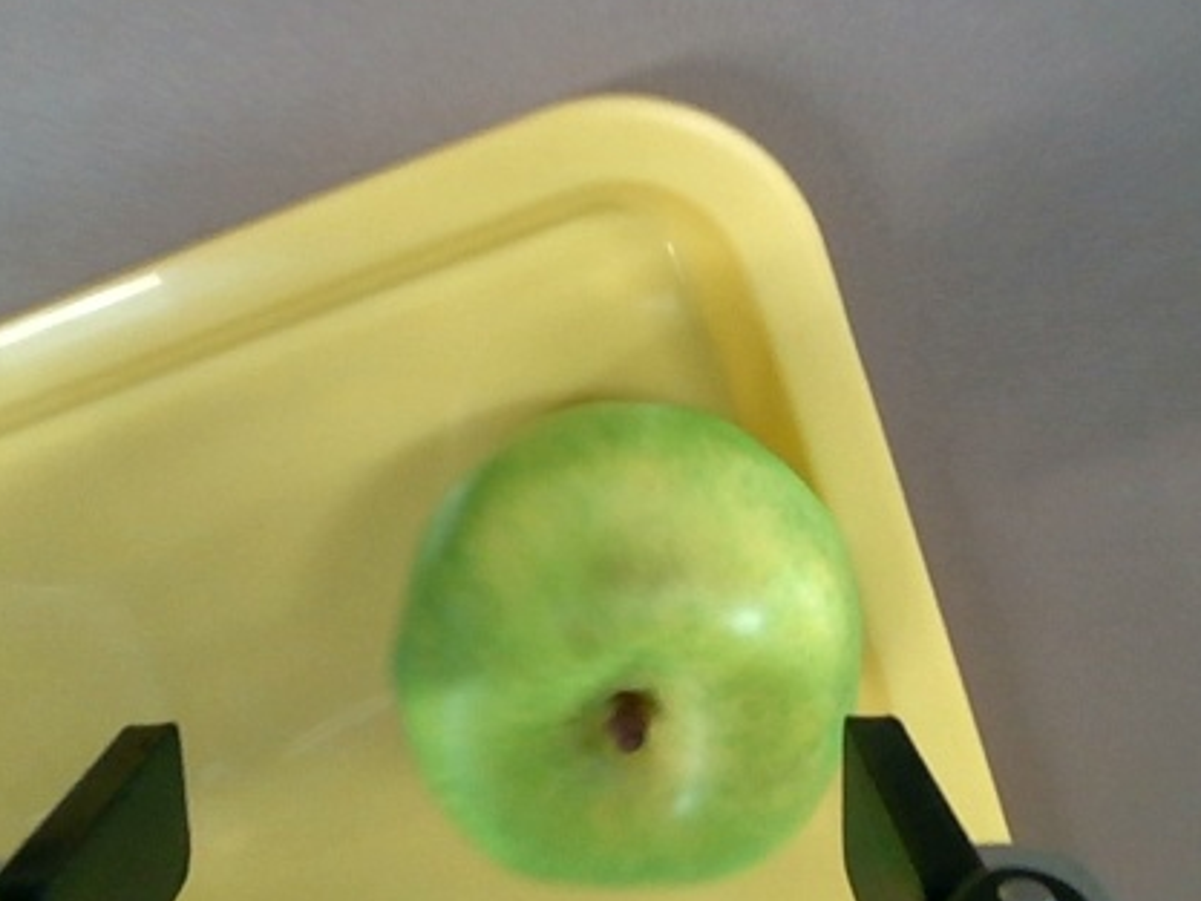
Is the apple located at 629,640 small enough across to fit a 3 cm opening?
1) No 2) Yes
1
